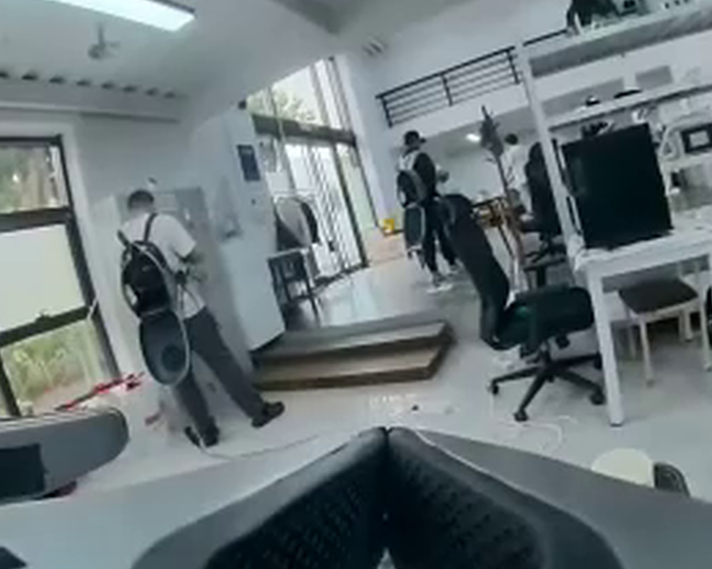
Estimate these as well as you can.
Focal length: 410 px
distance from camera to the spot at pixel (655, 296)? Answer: 68.2 inches from the camera.
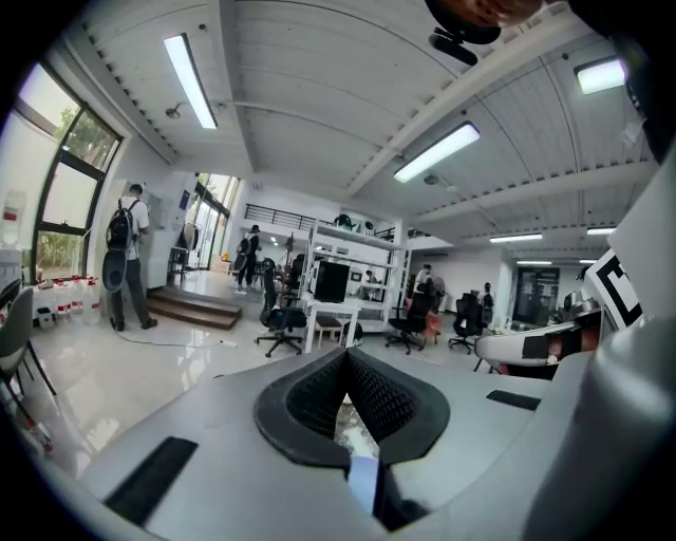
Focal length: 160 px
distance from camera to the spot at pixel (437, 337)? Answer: 124.4 inches from the camera.
